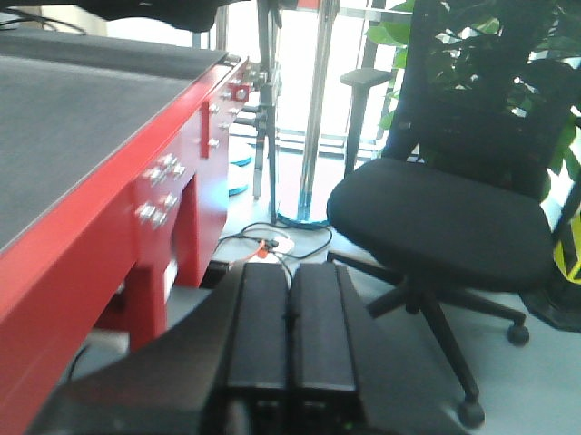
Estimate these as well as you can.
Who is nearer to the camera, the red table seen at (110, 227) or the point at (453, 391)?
The red table seen at (110, 227) is closest.

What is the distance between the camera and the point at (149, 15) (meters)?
Its depth is about 0.761 m.

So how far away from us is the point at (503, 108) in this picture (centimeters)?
Somewhere near 121.2 cm.

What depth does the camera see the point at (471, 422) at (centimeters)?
Roughly 104.0 cm.

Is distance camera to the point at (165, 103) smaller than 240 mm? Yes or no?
No

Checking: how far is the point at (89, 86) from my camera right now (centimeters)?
Estimated at 60.0 cm.

